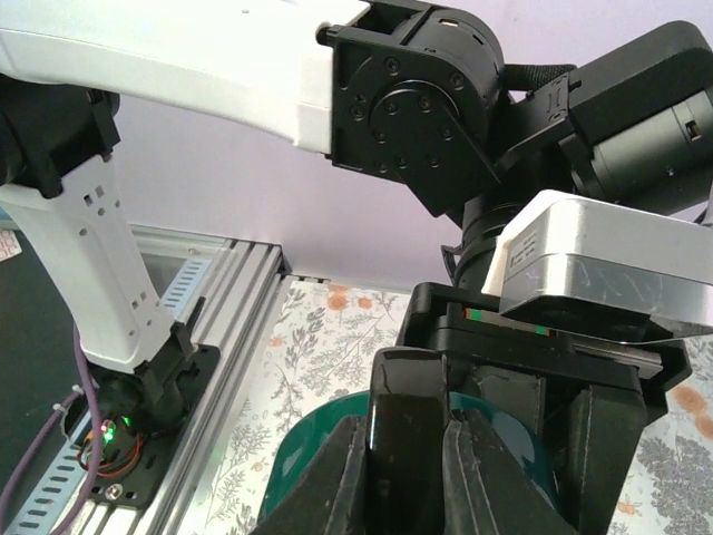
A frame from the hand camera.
**Question:** If I'm looking through this camera, how far away is the spot at pixel (619,154) in millimetres? Leave out the unit.
**Answer:** 174

**Question:** distance camera the spot at pixel (660,334)
[millimetres] Leave out the unit.
**Answer:** 114

**Question:** What depth would a depth sensor at the camera report for the spot at pixel (348,486) in millimetres? Leave out the unit.
**Answer:** 67

**Question:** Could you figure out which of the spot at pixel (16,207) and the spot at pixel (188,507) is farther away?
**Answer:** spot at pixel (188,507)

